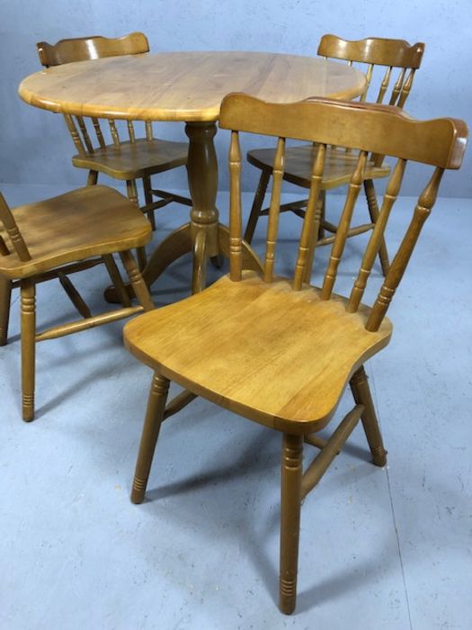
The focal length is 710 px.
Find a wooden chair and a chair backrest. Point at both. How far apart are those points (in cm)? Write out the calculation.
Wooden chair: at (293, 318), depth ≈ 143.7 cm
Chair backrest: at (354, 137), depth ≈ 131.6 cm
Difference in the image plane ≈ 34.9 cm
Depth difference = 143.7 − 131.6 = 12.1 cm
Distance = √(difference in the image plane² + depth difference²) = √(34.9² + 12.1²) = 36.9 cm
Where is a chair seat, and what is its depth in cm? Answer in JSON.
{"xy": [259, 348], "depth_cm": 134.2}
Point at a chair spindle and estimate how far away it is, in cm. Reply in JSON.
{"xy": [376, 237], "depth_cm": 135.4}
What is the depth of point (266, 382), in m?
1.259
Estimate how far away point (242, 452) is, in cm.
171.6
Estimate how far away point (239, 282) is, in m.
1.563
